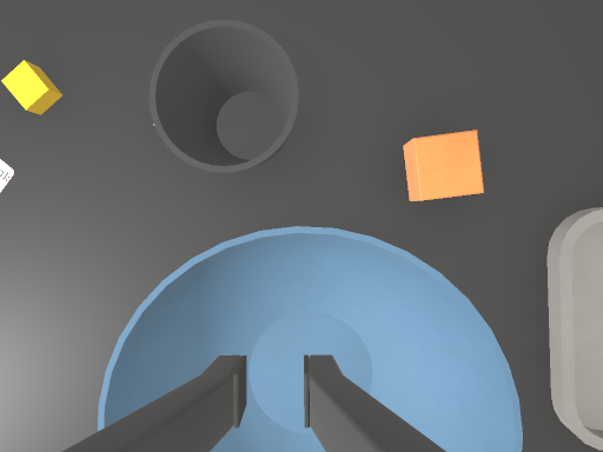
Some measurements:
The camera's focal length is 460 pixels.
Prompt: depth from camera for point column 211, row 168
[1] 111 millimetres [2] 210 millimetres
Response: 2

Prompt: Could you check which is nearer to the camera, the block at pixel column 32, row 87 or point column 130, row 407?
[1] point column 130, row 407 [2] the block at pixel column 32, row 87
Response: 1

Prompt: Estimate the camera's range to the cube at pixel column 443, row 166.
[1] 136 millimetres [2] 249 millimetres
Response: 2

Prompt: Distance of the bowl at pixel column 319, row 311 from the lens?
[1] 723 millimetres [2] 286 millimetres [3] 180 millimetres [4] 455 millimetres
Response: 2

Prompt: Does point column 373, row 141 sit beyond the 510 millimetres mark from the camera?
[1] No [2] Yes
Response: 1

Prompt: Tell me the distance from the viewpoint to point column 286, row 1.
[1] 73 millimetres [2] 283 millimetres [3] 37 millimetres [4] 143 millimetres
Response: 2

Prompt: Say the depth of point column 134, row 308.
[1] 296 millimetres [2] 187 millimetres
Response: 1

